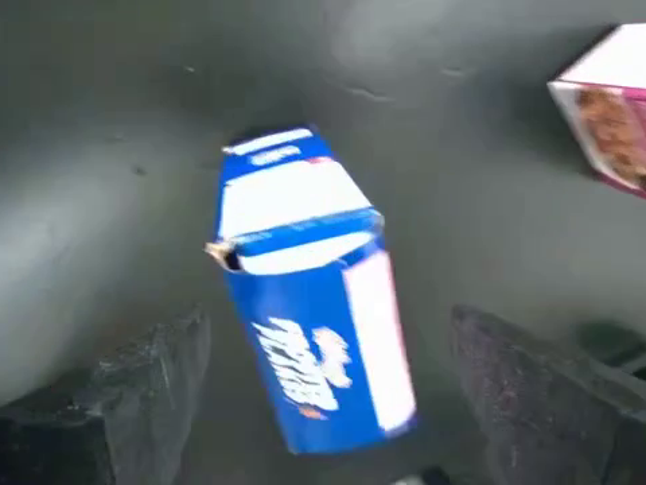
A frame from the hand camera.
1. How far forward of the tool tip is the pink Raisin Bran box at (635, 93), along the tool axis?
Around 3 in
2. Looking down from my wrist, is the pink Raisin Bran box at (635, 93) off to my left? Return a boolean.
False
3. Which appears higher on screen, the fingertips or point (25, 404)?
The fingertips
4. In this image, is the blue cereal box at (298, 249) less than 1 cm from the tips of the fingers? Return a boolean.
False
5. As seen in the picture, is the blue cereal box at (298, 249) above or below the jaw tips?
Above
